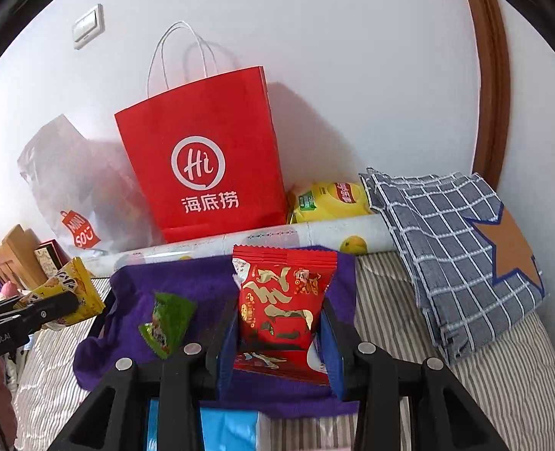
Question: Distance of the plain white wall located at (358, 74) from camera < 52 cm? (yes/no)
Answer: Yes

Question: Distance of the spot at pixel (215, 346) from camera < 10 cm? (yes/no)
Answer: Yes

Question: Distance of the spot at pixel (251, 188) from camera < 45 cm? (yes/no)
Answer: Yes

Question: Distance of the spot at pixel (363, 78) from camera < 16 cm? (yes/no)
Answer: No

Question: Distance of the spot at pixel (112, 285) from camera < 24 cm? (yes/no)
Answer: No

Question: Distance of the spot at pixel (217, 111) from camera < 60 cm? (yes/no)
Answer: Yes

